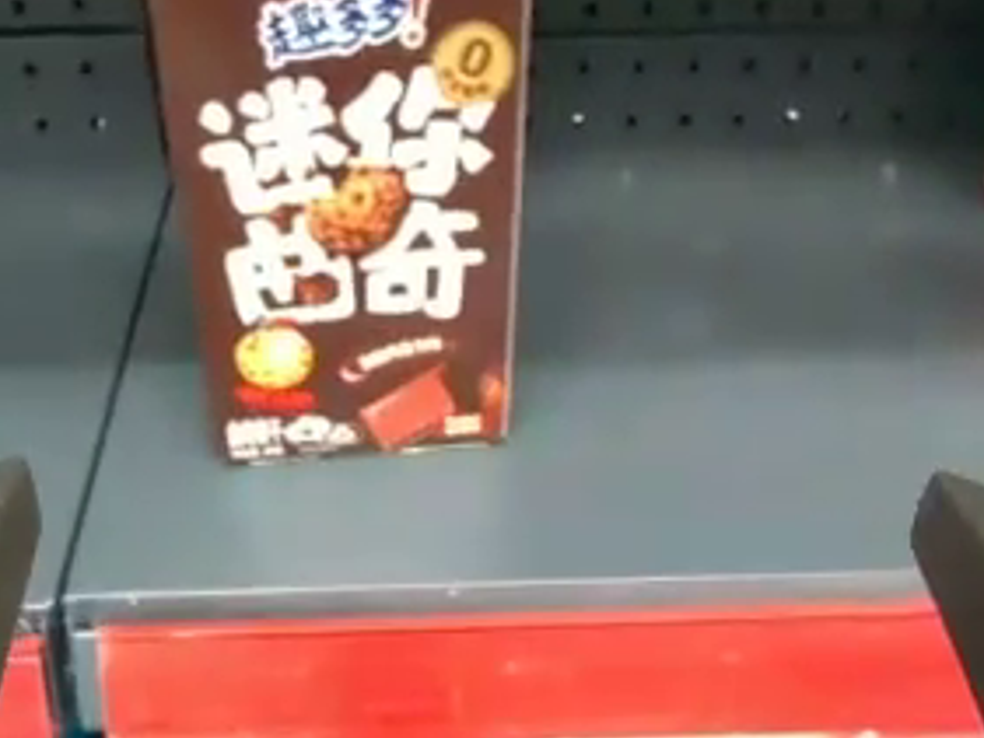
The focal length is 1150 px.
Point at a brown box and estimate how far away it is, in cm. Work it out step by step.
Pixel: (330, 169)
Opposite edges: (180, 183), (520, 183)
Size in the image = 520 − 180 = 340 px
Real size ≈ 8.6 cm
Depth = focal length × real size ÷ size in the image = 1150 × 8.6 ÷ 340 = 29.1 cm
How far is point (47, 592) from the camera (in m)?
0.307
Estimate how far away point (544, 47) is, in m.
0.481
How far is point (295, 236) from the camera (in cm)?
29.4
